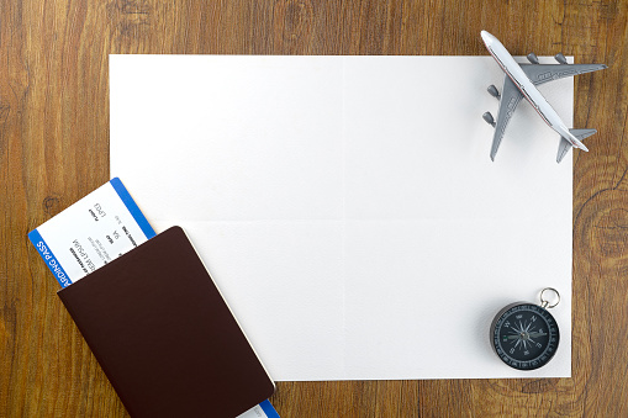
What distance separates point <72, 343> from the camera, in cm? 46.2 centimetres, roughly.
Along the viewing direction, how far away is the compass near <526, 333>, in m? 0.458 metres, roughly.
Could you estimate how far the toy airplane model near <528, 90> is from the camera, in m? Depth: 0.443 metres.
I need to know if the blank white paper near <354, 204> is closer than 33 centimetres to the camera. No
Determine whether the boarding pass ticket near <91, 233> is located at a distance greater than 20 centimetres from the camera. Yes
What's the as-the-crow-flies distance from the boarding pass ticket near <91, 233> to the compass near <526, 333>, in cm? Estimated: 28.3 centimetres.
